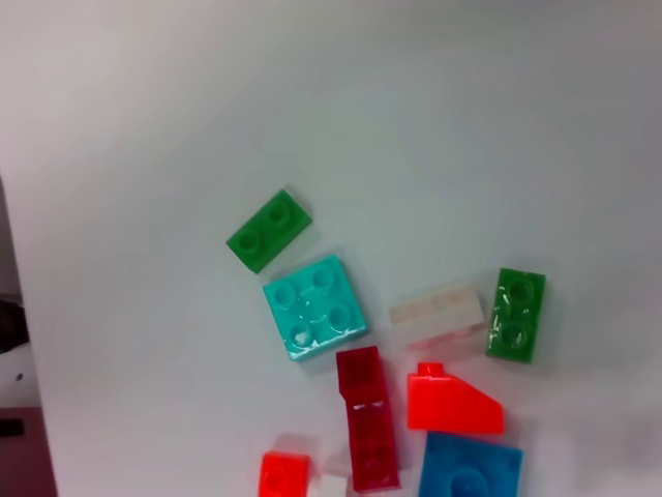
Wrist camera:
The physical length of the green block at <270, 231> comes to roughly 0.031 metres.
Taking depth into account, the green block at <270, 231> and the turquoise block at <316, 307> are 0.036 metres apart.
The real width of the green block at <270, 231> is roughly 0.018 metres.
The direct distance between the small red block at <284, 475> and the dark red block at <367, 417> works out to 0.036 metres.
